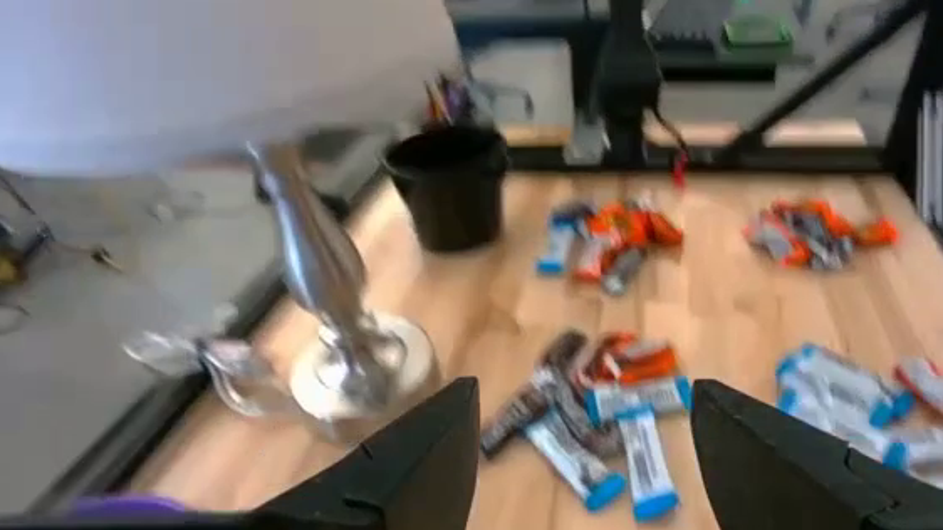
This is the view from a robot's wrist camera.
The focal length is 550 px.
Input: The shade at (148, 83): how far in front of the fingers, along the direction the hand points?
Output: 13.5 cm
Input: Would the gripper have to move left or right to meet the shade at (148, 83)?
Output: Left
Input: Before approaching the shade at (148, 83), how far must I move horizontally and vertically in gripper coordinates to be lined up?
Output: 16.6 cm to the left, 6.6 cm up
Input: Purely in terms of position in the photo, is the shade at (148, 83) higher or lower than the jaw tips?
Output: Higher
